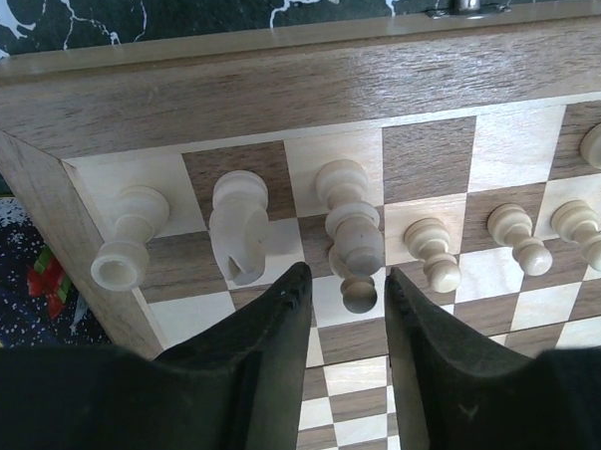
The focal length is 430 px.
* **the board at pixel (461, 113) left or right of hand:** right
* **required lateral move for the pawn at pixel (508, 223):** right
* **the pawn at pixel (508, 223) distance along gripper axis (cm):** 1.7
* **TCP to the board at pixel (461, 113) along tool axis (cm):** 3.0
